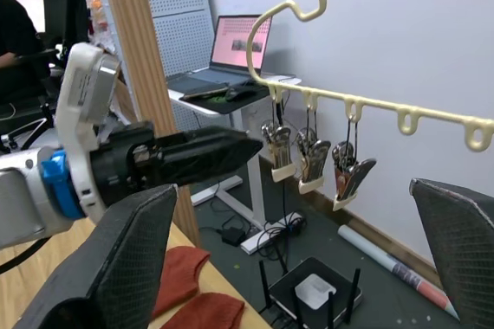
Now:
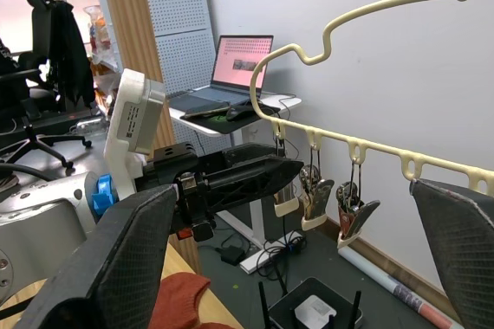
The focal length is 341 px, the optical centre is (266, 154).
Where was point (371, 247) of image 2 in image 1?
[370, 227]
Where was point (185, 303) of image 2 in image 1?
[185, 275]
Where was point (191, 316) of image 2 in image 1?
[192, 286]
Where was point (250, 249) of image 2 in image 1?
[250, 231]
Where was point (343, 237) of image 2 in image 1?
[339, 198]
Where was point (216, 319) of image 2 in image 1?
[216, 290]
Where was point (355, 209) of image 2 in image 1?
[351, 168]
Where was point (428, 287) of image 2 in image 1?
[426, 265]
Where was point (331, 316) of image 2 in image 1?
[331, 293]
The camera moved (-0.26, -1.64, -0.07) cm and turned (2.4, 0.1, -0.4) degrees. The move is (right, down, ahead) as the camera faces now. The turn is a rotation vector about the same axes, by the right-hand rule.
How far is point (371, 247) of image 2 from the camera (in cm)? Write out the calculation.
Match in image 1: (370, 227)
Lens distortion: small
With the camera's turn undone = (370, 227) rotated by (-2.4, -0.1, 0.4) degrees = (370, 243)
Shift in y = 243 - 247 = -4 px, too small to triangulate
Estimated depth ≈ 123.9 cm
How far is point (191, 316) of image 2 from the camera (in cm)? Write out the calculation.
Match in image 1: (192, 286)
Lens distortion: small
With the camera's turn undone = (192, 286) rotated by (-2.4, -0.1, 0.4) degrees = (189, 302)
Shift in y = 302 - 316 = -14 px
Pixels from centre = 302 - 154 = 148 px
Depth = (focal length * move down - pixels from centre * move ahead) / shift = (341 * (-1.64) - 148 * (-0.07)) / (-14) = (-559.24 - (-10.36)) / (-14) = -548.88 / (-14) = 39.2 cm
